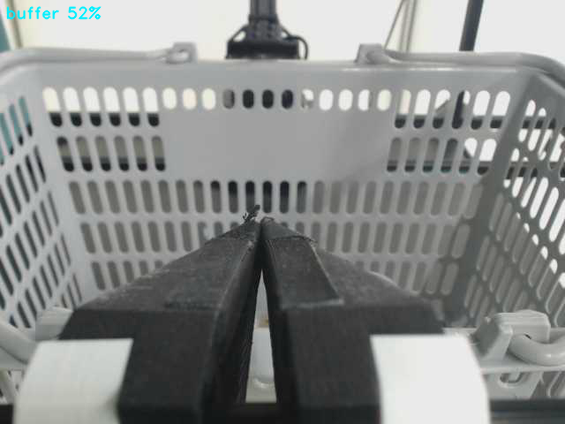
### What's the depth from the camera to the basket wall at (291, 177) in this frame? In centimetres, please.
46cm

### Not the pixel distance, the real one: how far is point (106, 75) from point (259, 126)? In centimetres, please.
12cm

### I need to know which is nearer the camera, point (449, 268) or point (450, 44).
point (449, 268)

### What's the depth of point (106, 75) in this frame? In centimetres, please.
40cm

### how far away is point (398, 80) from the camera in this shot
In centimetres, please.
41cm

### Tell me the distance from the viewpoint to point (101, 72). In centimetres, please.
40cm

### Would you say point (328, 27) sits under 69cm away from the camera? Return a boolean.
false

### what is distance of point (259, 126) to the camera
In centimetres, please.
44cm

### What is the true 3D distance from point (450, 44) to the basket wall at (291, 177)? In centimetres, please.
79cm

